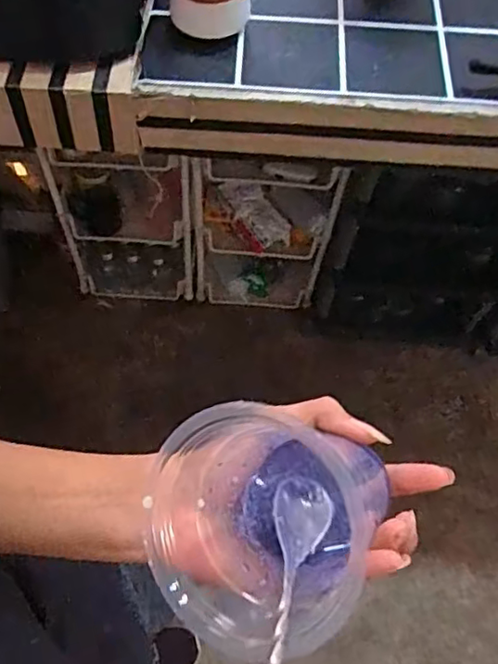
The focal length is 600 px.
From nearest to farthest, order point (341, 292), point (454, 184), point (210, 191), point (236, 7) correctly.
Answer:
point (236, 7) < point (454, 184) < point (210, 191) < point (341, 292)

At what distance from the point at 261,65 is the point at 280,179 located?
1.807ft

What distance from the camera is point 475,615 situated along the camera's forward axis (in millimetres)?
1270

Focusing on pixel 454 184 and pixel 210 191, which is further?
pixel 210 191

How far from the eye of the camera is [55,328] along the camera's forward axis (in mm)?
1498

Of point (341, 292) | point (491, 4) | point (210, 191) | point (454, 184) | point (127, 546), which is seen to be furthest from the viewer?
point (341, 292)

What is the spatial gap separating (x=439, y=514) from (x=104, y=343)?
897mm

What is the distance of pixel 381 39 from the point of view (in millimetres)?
600

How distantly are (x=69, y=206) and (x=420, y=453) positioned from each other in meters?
0.976

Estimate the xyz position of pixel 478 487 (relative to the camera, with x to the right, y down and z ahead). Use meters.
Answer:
(0.510, 0.345, 1.389)

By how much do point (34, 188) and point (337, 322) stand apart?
811 mm

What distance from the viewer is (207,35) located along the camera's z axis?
561 mm

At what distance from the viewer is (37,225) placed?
142.1cm

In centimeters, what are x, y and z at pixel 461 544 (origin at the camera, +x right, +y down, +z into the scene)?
(45.3, 45.6, 133.7)

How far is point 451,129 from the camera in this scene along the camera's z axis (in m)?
0.578

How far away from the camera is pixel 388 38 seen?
1.971 ft

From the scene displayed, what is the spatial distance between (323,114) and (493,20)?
0.217 m

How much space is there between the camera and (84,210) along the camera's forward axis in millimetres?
1240

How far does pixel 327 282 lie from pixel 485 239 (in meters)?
0.343

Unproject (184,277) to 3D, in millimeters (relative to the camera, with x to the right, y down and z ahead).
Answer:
(-161, -134, 1439)

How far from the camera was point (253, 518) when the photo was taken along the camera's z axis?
0.972 feet

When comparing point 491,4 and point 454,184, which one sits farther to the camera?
point 454,184
